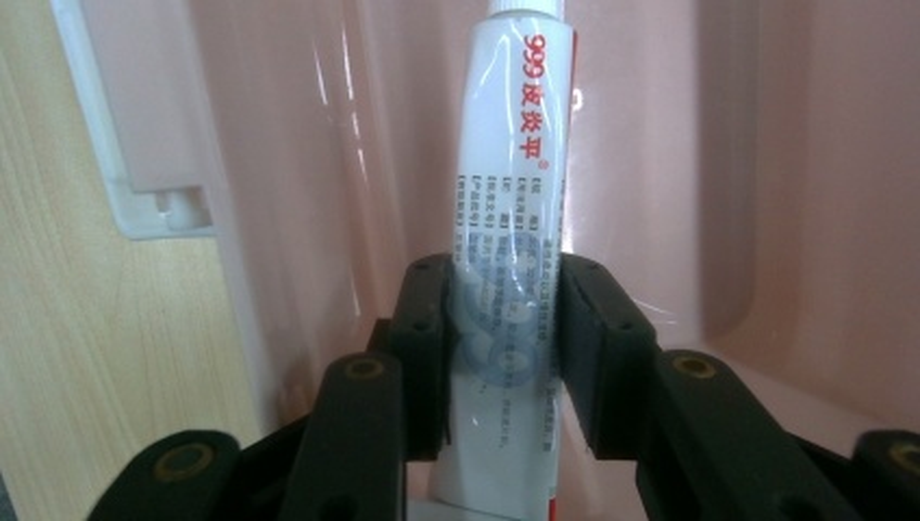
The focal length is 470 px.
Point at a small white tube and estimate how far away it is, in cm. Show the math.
Location: (495, 469)
Opposite edges: (454, 256), (558, 261)
Size in pixels = √((558 − 454)² + (261 − 256)²) = 104 px
Actual size ≈ 1.7 cm
Depth = focal length × actual size ÷ size in pixels = 470 × 1.7 ÷ 104 = 7.7 cm
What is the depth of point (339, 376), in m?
0.063
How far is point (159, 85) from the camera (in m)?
0.051
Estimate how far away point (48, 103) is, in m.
0.169
